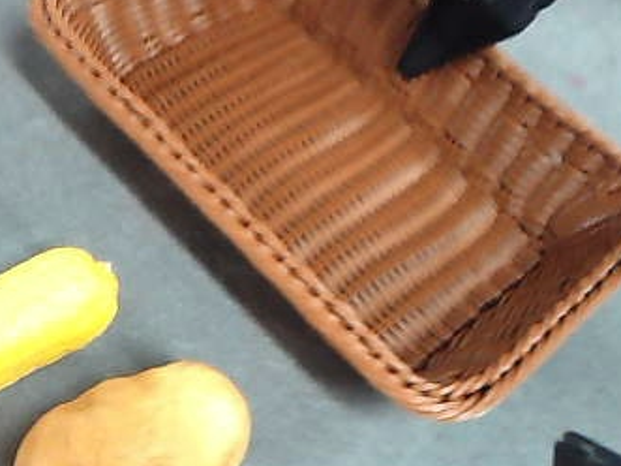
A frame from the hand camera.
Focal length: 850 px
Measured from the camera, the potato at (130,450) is 30.5 centimetres away.
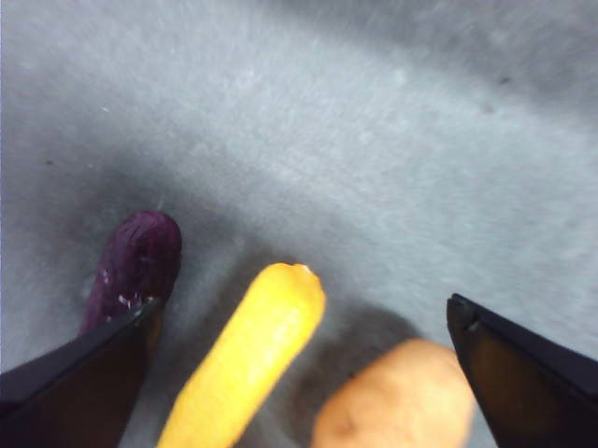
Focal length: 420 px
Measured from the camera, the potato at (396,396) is 5.7 centimetres away.
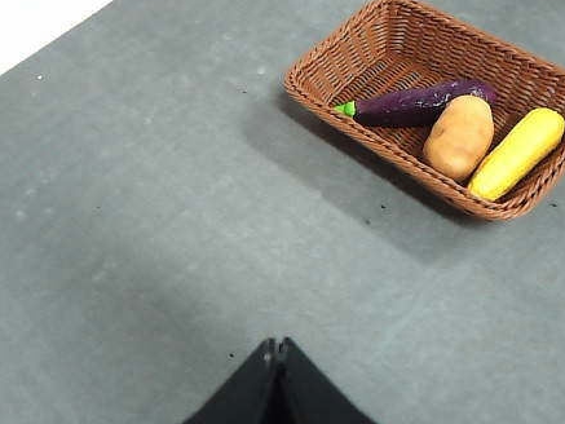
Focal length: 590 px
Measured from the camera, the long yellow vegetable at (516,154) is 54.8 centimetres away.
